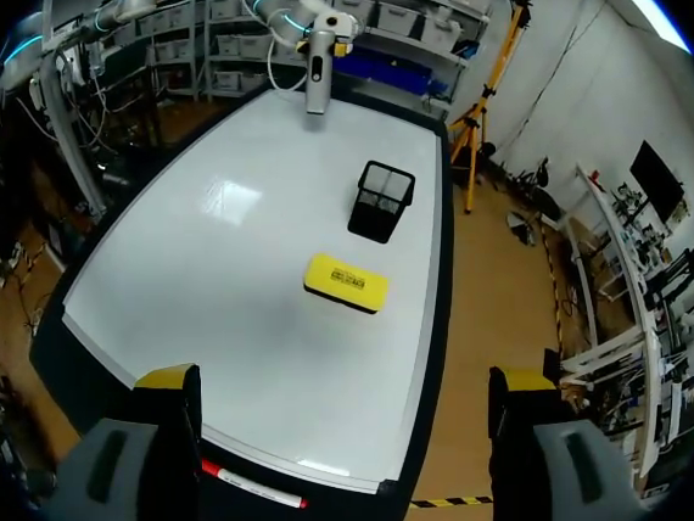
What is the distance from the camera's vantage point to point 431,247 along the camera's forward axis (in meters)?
0.438

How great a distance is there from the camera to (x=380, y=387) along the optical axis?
0.970 feet

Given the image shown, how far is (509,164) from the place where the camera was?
2.185 metres

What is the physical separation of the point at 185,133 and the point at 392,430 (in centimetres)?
246.1

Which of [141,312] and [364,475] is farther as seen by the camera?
[141,312]

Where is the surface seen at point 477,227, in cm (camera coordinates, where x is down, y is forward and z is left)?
(-24.7, 172.1, -97.2)

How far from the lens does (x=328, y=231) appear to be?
413 millimetres

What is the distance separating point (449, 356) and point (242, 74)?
2800mm

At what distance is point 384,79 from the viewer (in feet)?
5.148

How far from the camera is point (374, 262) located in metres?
0.398

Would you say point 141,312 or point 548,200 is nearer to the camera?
point 141,312

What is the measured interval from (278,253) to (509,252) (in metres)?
1.839

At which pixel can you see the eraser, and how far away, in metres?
(346, 281), 0.342 metres

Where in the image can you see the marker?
(255, 485)

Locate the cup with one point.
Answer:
(382, 200)

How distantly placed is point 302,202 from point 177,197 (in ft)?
0.802

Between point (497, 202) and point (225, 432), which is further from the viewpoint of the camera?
point (497, 202)

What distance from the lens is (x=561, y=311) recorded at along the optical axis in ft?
4.766

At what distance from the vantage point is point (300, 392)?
0.902ft

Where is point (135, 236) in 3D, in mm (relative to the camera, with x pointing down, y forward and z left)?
(-41, 335, 368)
